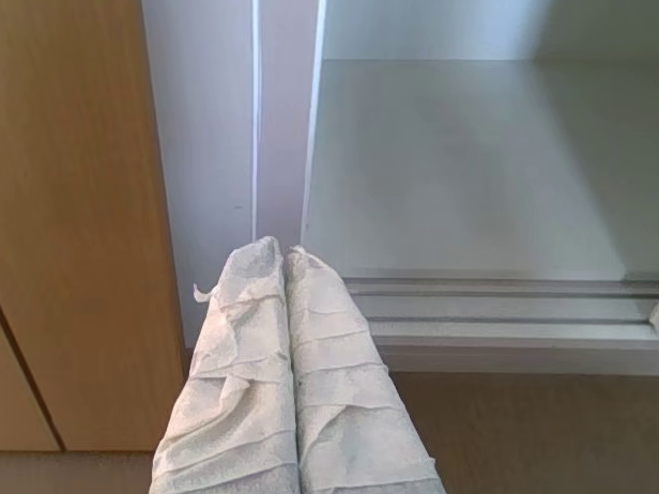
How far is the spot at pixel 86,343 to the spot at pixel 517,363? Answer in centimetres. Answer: 59.5 centimetres
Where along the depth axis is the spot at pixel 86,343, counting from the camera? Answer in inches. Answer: 25.5 inches
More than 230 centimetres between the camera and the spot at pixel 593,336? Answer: no
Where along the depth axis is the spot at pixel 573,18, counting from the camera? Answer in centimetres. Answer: 131.7 centimetres
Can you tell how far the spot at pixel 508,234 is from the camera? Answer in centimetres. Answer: 106.5 centimetres
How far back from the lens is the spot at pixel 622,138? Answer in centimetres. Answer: 123.3 centimetres
